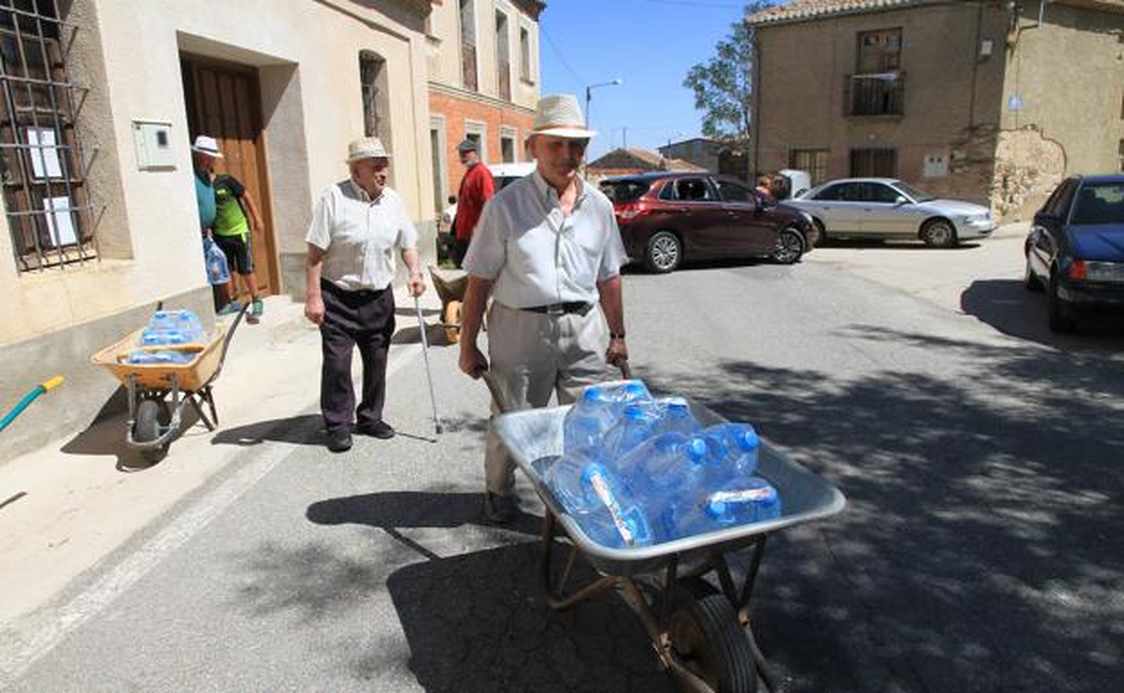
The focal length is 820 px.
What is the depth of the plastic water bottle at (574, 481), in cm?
254.5
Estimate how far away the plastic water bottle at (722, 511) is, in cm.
228.1
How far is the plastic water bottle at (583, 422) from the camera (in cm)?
290.2
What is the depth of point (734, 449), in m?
2.504
